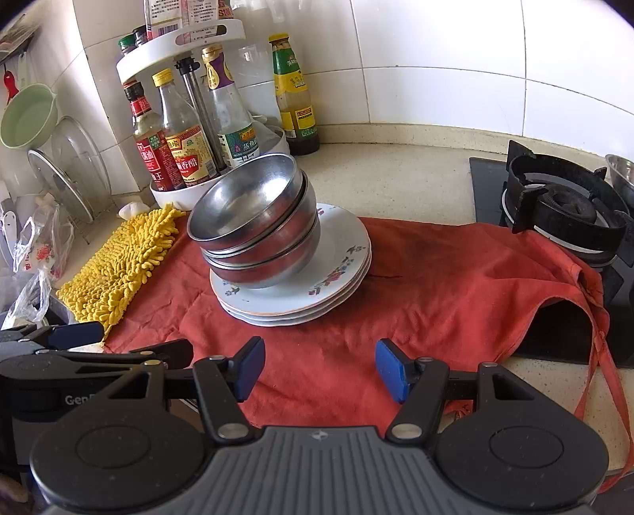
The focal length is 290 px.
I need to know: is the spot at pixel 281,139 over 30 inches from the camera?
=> nope
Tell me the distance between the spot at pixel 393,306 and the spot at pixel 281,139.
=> About 15.5 inches apart.
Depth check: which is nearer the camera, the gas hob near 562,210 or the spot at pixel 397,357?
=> The spot at pixel 397,357 sits closer.
